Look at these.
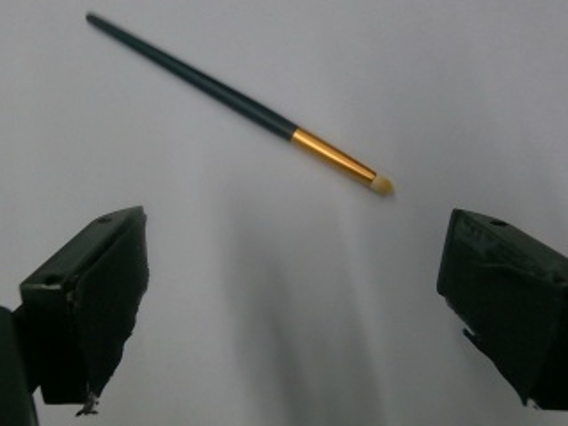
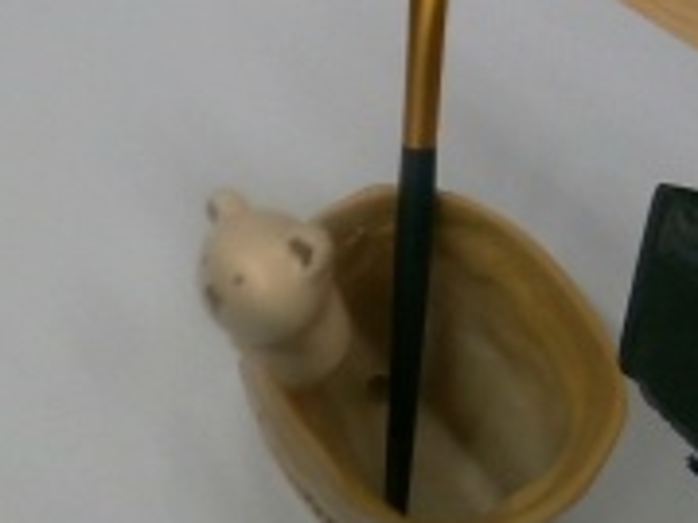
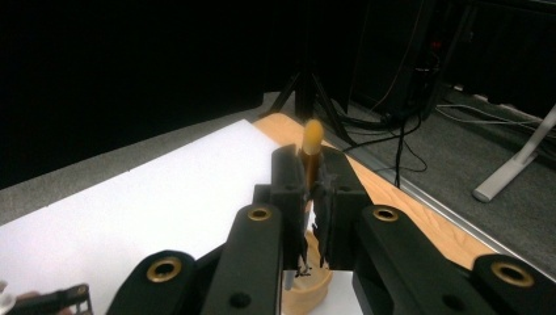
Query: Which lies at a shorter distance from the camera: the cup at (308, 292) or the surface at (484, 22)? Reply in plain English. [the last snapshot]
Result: Out of the cup at (308, 292) and the surface at (484, 22), closest to the camera is the cup at (308, 292).
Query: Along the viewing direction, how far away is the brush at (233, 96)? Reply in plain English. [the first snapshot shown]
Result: The brush at (233, 96) appears at a camera distance of 157 millimeters.
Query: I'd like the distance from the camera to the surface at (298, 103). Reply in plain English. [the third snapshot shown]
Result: The surface at (298, 103) lies at roughly 1629 millimeters from the camera.
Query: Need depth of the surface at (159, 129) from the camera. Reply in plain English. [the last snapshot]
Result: Looking through the camera, the surface at (159, 129) is about 1312 millimeters away.
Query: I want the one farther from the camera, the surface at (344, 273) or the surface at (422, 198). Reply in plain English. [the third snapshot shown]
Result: Of the surface at (344, 273) and the surface at (422, 198), the more remote from the camera is the surface at (422, 198).
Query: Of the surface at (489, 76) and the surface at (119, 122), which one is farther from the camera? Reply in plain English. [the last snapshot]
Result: Checking the surface at (119, 122) against the surface at (489, 76), the farther from the camera turns out to be the surface at (489, 76).
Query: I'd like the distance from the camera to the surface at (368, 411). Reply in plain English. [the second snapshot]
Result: The surface at (368, 411) is at a depth of 244 millimeters.
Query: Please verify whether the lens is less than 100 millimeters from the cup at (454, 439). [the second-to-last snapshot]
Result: no
